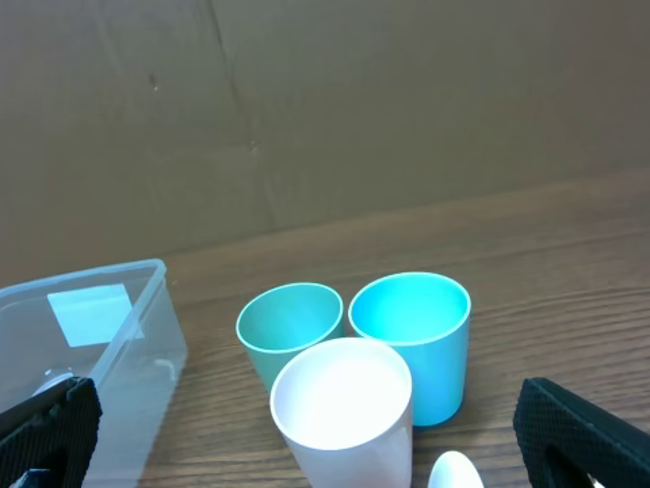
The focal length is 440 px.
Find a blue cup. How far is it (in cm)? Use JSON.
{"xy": [410, 307], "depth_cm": 31.9}
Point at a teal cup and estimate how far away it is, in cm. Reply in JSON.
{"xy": [287, 320], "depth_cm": 33.8}
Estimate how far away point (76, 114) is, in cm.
57.5
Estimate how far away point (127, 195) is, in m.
0.624
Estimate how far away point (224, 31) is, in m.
0.520
